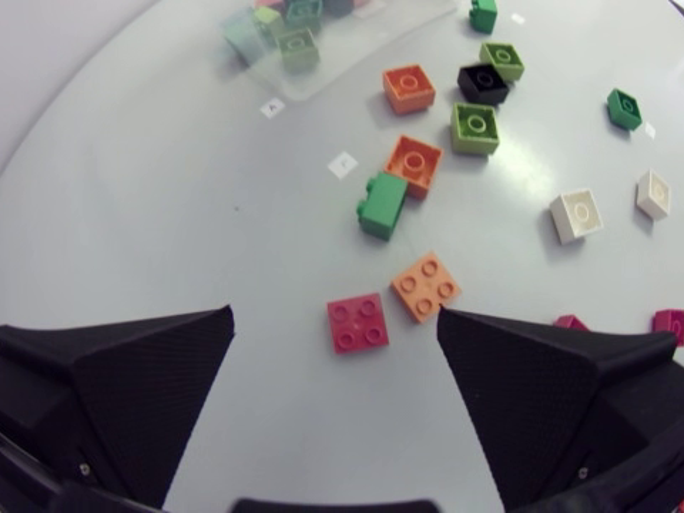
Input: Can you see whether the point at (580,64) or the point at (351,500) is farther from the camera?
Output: Of the point at (580,64) and the point at (351,500), the one with the larger depth is the point at (580,64).
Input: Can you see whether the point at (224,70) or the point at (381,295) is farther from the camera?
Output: Of the point at (224,70) and the point at (381,295), the one with the larger depth is the point at (224,70).
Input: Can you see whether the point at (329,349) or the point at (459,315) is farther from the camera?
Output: Of the point at (329,349) and the point at (459,315), the one with the larger depth is the point at (329,349).
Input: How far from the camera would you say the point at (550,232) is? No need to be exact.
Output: The camera sees the point at (550,232) at a depth of 20 centimeters.
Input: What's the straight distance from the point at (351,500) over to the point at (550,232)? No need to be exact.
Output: Going straight from the point at (351,500) to the point at (550,232) covers 24 centimeters.
